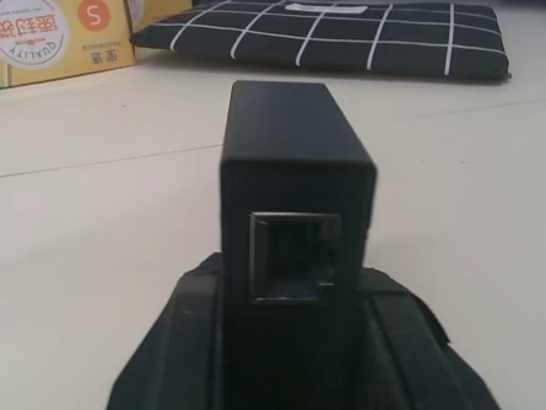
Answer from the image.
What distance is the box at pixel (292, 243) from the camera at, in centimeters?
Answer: Roughly 6.9 cm.
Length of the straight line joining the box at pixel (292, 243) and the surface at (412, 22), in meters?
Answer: Roughly 0.273 m.
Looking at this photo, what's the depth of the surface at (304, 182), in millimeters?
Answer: Roughly 67 mm.
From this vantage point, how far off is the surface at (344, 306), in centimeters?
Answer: Roughly 7.1 cm.
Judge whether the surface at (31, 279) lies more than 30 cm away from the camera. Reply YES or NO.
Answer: NO.
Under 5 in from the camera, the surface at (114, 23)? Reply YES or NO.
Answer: NO.
